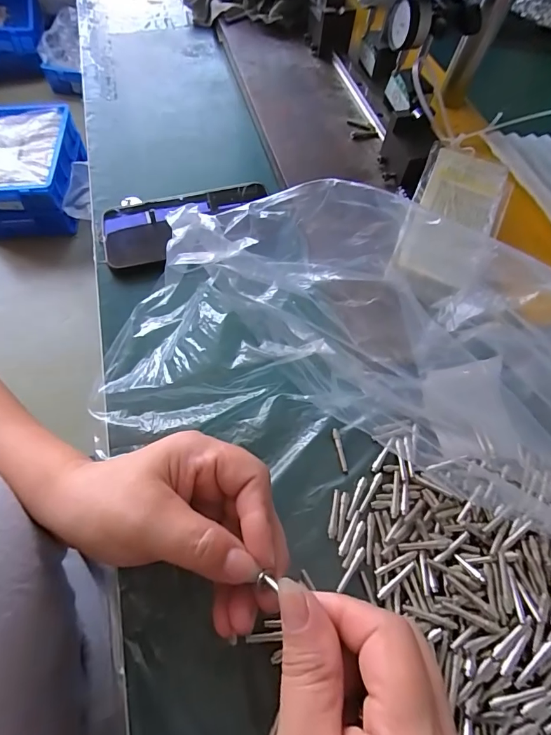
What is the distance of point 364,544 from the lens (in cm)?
27.7

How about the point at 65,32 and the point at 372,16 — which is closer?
the point at 372,16

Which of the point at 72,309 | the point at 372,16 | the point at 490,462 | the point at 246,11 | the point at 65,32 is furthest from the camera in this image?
the point at 65,32

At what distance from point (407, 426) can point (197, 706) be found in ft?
0.67

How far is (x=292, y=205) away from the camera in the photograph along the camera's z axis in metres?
0.23

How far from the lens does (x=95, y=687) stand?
324 mm

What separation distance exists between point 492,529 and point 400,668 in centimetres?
13.4

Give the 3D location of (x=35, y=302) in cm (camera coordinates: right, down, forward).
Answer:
(-74.0, -20.3, 123.0)

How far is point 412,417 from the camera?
1.027ft

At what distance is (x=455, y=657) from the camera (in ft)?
0.81

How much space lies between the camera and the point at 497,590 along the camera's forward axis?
256 mm

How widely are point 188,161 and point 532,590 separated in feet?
1.49

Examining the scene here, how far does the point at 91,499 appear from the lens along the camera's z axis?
21.9 centimetres

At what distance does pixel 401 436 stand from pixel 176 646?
0.625 feet

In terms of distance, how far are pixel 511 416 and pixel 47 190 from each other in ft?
4.30

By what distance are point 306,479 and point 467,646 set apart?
0.12 metres

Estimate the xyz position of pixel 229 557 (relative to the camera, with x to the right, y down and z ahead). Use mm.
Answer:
(-23, 91, 214)

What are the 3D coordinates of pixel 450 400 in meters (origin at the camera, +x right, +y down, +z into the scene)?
(0.127, 0.022, 0.309)

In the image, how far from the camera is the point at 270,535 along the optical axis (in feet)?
0.72

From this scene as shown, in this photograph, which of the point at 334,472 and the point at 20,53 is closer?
the point at 334,472

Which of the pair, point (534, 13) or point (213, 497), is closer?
point (213, 497)

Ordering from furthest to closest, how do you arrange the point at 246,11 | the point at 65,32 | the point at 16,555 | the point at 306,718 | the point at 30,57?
the point at 30,57
the point at 65,32
the point at 246,11
the point at 16,555
the point at 306,718

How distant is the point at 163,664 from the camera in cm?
24.6
